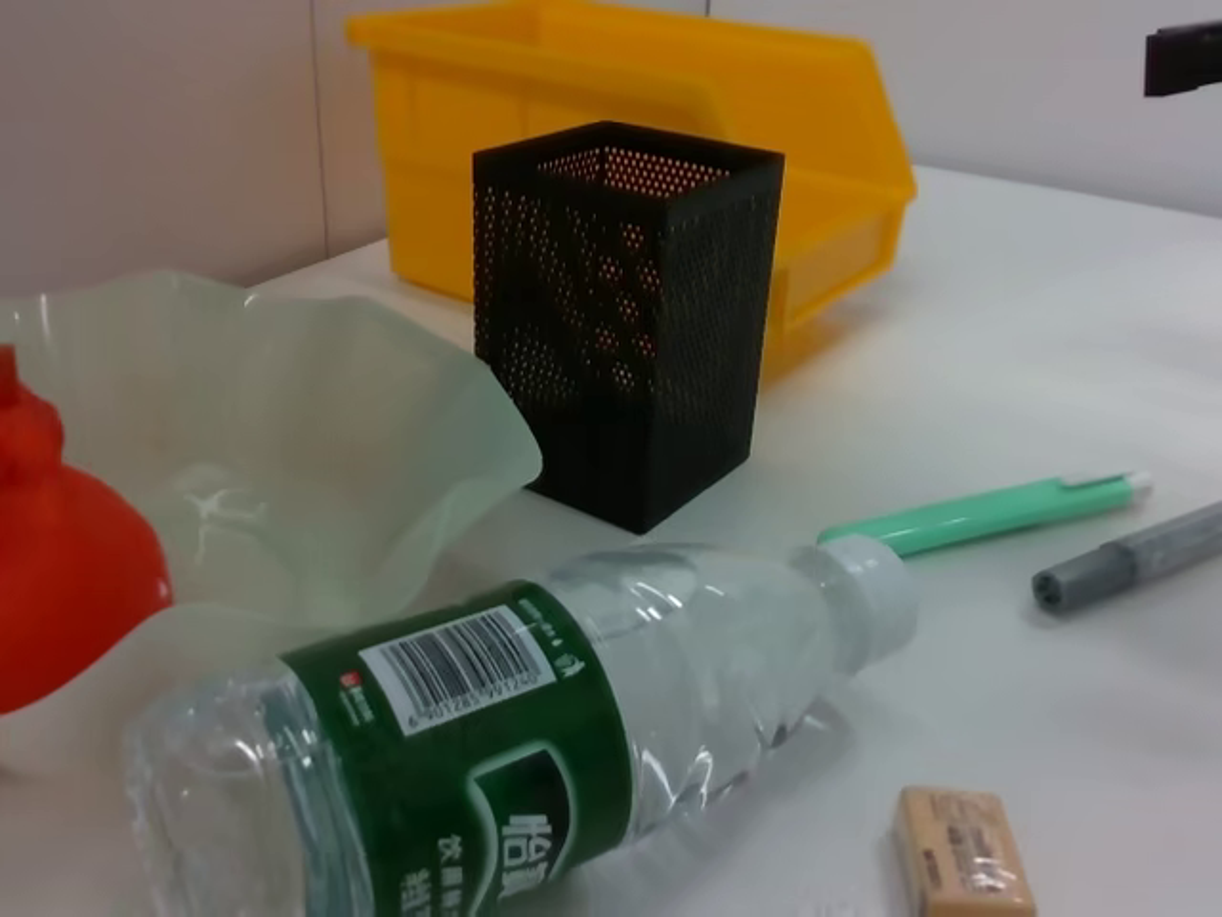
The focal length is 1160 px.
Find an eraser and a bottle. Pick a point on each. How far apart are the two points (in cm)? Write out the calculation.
Eraser: at (965, 849), depth ≈ 24.2 cm
Bottle: at (518, 747), depth ≈ 20.8 cm
Difference in the image plane ≈ 9.4 cm
Depth difference = 24.2 − 20.8 = 3.4 cm
Straight-line distance = √(difference in the image plane² + depth difference²) = √(9.4² + 3.4²) = 10.0 cm
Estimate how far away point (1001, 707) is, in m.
0.304
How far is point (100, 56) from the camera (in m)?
0.467
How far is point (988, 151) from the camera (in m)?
0.812
